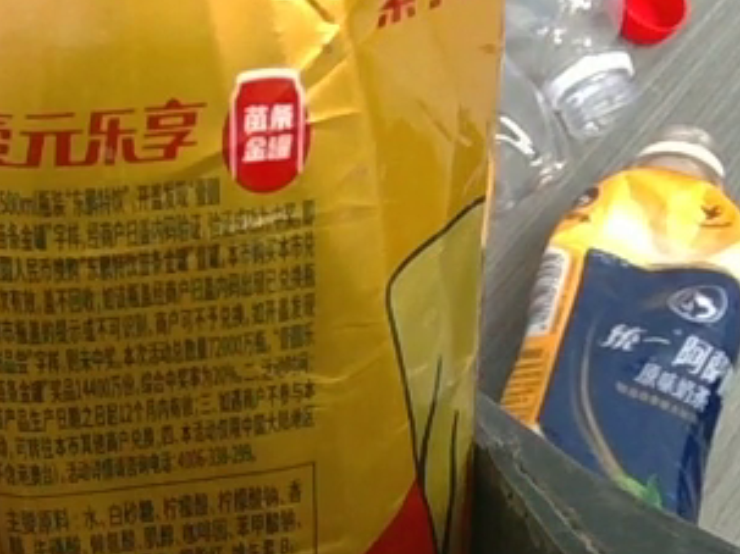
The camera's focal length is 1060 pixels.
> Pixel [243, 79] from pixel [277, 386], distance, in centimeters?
2.7
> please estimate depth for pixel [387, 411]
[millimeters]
97
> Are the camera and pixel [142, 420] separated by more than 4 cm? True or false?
true
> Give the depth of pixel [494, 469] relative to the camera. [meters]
0.113
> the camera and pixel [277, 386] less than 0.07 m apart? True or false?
false
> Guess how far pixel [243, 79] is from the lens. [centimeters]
8.0
